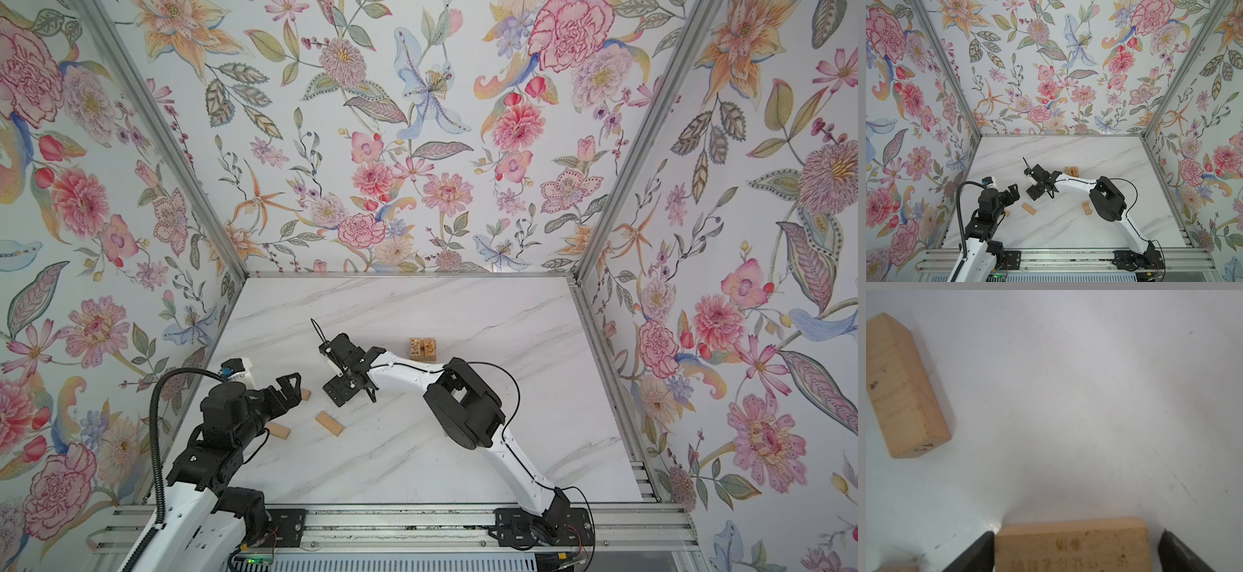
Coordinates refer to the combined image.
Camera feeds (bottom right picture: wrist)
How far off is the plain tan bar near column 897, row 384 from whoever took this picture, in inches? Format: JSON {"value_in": 3.8}
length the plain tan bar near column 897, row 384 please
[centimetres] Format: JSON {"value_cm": 7.7}
